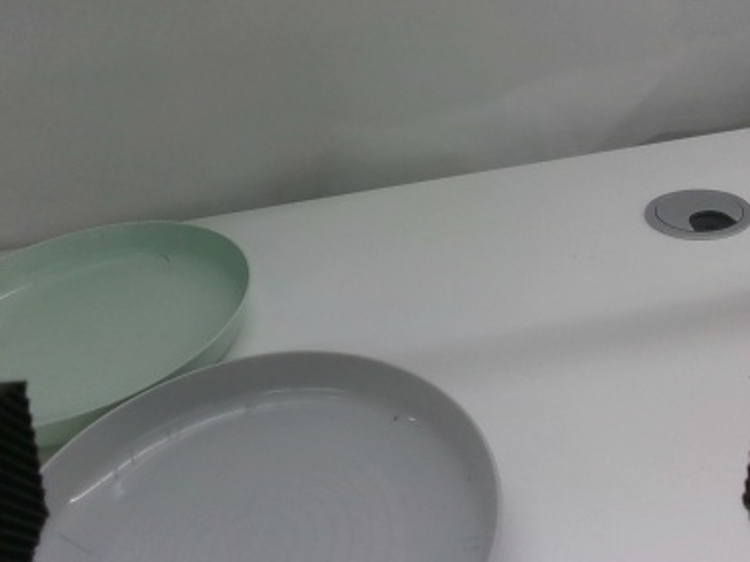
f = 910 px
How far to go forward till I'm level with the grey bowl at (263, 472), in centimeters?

~21.0 centimeters

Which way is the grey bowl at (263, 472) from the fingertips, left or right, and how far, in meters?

0.048 meters to the left

